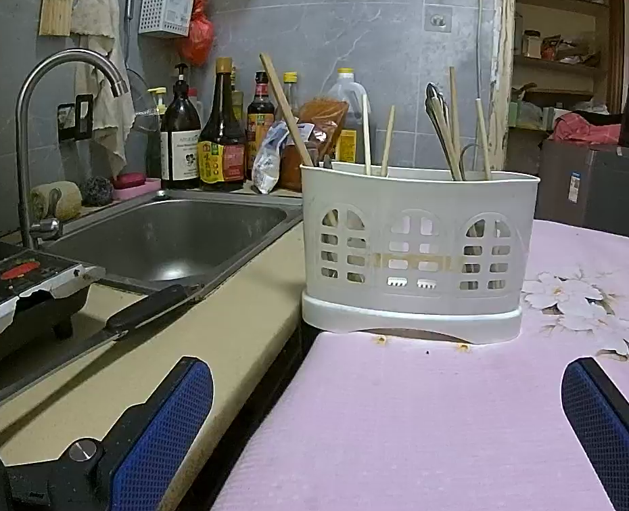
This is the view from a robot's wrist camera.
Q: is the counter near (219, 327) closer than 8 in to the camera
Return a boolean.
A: False
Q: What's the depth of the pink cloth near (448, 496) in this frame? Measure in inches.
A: Approx. 6.5 in
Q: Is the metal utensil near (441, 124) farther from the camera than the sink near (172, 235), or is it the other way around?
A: The sink
